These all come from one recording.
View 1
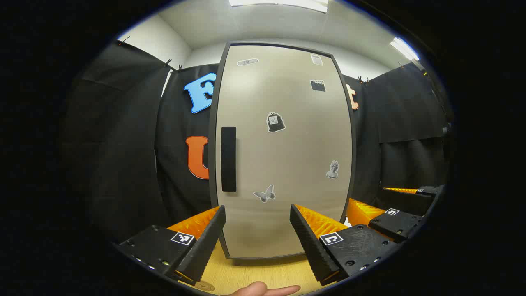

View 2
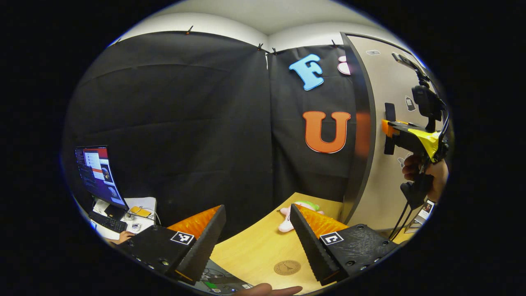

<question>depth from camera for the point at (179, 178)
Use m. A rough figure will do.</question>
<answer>0.62</answer>
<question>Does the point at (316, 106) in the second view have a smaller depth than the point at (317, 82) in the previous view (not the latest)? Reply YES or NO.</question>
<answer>NO</answer>
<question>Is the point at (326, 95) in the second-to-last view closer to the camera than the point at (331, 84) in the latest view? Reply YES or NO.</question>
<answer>YES</answer>
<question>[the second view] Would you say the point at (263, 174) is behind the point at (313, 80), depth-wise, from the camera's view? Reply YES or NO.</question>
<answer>YES</answer>
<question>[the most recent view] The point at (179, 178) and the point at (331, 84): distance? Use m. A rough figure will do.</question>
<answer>1.15</answer>
